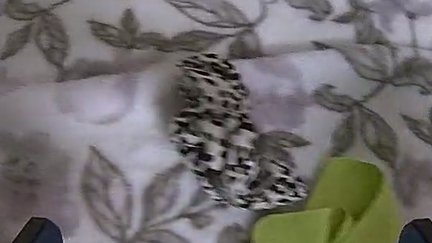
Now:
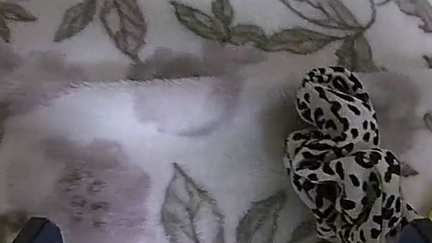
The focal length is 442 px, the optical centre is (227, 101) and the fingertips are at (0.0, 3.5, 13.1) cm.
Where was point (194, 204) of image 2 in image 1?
[107, 177]
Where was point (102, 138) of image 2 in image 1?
[34, 129]
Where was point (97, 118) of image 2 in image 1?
[29, 114]
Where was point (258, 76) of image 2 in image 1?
[154, 70]
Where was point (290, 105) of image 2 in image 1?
[176, 90]
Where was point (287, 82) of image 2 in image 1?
[176, 73]
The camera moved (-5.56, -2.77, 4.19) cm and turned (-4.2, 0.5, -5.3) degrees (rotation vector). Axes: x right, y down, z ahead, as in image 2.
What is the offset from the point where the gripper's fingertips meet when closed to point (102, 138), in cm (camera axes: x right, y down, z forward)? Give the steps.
Match in image 1: (34, 129)
Lens distortion: too large to triangulate
Estimated depth: about 19.1 cm
Right of the camera = (x - centre x) * depth / focal length = (102 - 227) * 19.1 / 442 = -5.4 cm
Down from the camera = (y - centre y) * depth / focal length = (138 - 101) * 19.1 / 442 = 1.6 cm
From the fingertips = (right, down, depth) - fingertips = (-5.4, 1.6, 19.1) - (0.0, 3.5, 13.1) = (-5.4, -1.9, 6.0) cm
Would the fingertips close on that exact spot? no
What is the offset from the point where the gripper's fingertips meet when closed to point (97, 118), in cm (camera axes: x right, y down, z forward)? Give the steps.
Match in image 1: (29, 114)
Lens distortion: too large to triangulate
Estimated depth: about 18.8 cm
Right of the camera: about -5.7 cm
Down from the camera: about 0.7 cm
From the fingertips = (right, down, depth) - fingertips = (-5.7, 0.7, 18.8) - (0.0, 3.5, 13.1) = (-5.7, -2.8, 5.7) cm
Would the fingertips close on that exact spot? no
